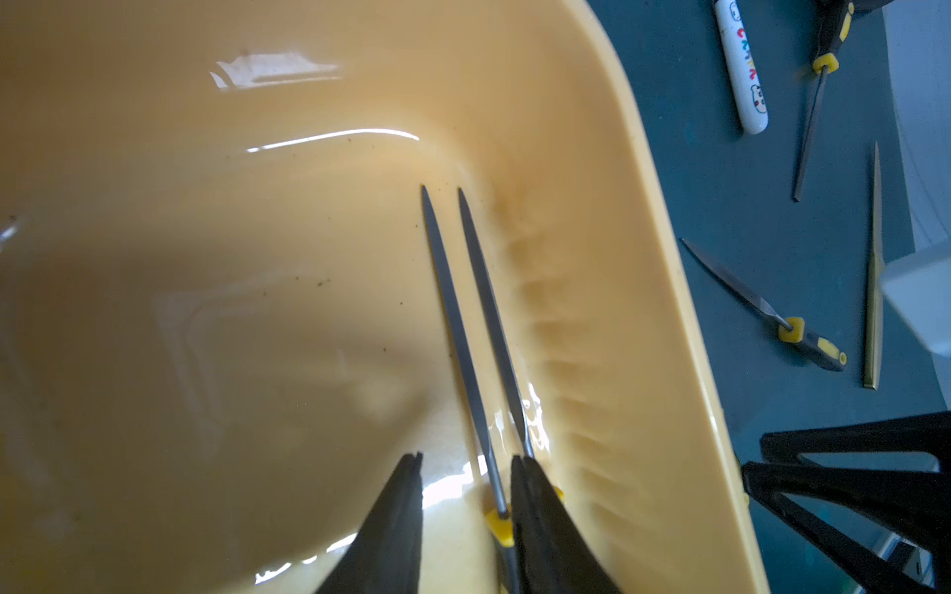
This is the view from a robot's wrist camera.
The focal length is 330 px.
1. Does pointing the jaws straight at the glossy yellow plastic storage box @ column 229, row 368 require an upward or a downward shift in the gripper camera image?
up
2. In image terms, is the glossy yellow plastic storage box left of the end effector? Reply YES or NO.
YES.
3. Along the gripper's axis, how far is the glossy yellow plastic storage box ahead of the jaws, in centimeters?
1.4
